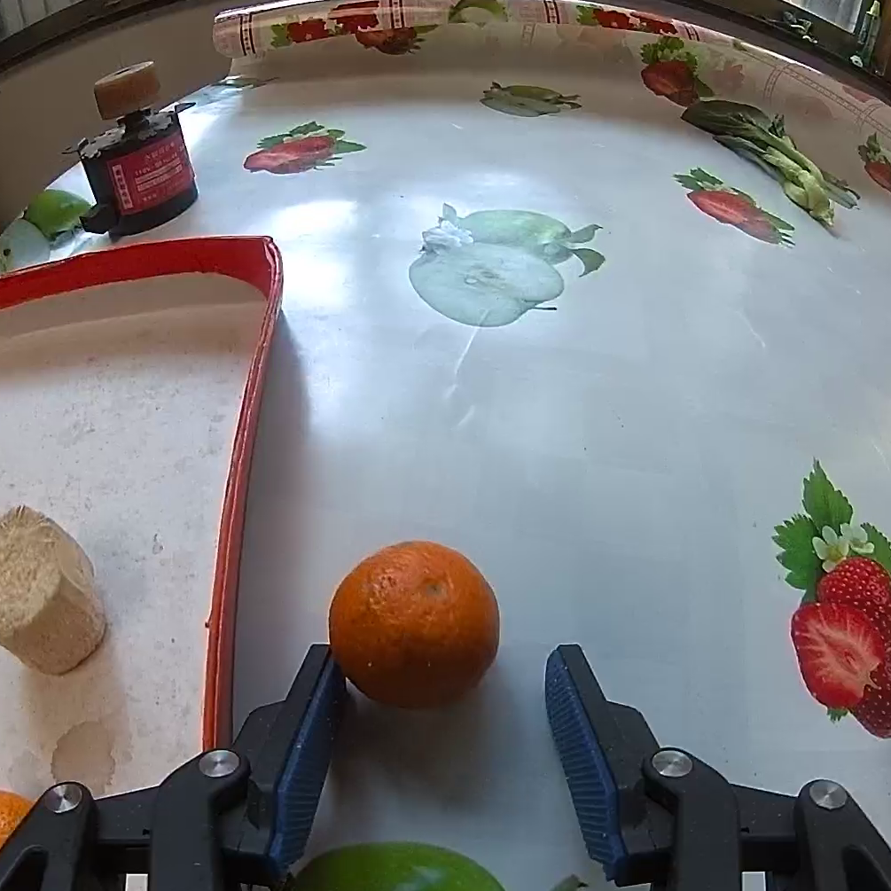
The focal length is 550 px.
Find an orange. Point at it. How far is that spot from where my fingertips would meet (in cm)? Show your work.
Where the fingertips would meet: pixel (440, 660), depth ≈ 13.1 cm
Orange: pixel (412, 614), depth ≈ 10.2 cm
Forward = object depth - fingertip depth = 10.2 - 13.1 = -2.9 cm
Right of the fingertips ≈ -0.5 cm
Down from the fingertips ≈ -1.6 cm
Straight-line distance = √(forward² + right² + down²) = √((-2.9)² + (-0.5)² + (-1.6)²) = 3.3 cm
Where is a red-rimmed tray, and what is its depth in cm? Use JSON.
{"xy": [175, 310], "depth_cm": 18.1}
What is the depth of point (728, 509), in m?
0.151
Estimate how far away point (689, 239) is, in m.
0.229
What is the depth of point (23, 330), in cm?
17.4
